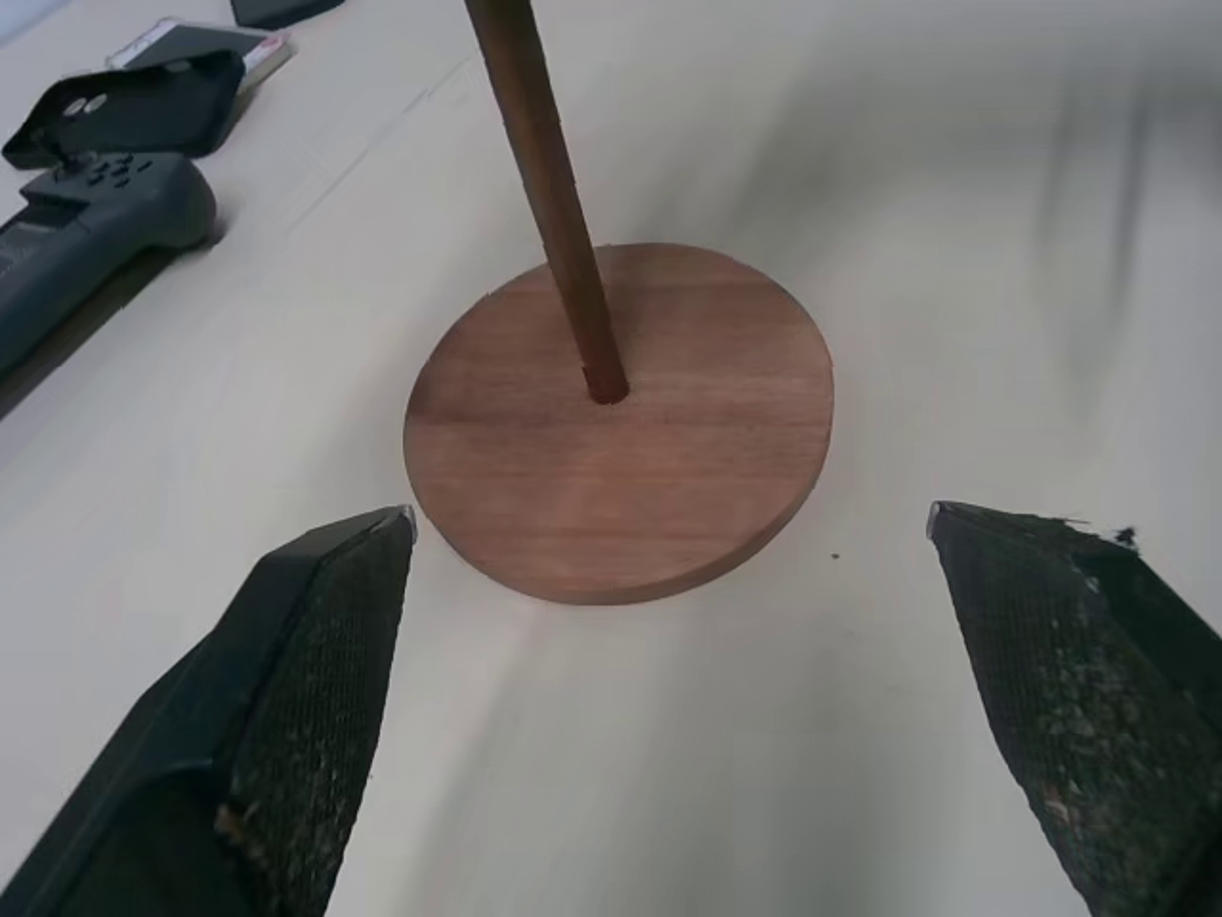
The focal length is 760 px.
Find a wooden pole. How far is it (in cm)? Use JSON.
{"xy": [545, 172], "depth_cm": 16.6}
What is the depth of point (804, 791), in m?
0.171
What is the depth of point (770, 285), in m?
0.254
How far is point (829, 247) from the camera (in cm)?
27.3
